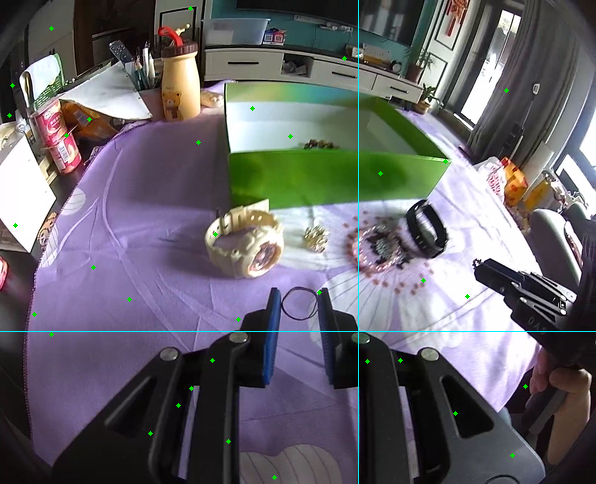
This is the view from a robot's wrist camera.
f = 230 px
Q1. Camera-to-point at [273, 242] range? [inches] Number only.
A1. 6.7

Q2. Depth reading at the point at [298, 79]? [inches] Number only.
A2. 61.0

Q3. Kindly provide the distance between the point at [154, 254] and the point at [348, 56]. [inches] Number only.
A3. 85.7

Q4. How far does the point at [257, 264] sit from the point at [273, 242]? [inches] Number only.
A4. 0.9

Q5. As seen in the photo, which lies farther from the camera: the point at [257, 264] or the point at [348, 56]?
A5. point at [348, 56]

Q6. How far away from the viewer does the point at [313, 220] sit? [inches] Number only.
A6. 9.2

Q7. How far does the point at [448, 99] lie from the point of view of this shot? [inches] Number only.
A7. 80.3

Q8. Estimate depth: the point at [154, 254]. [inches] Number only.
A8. 6.9

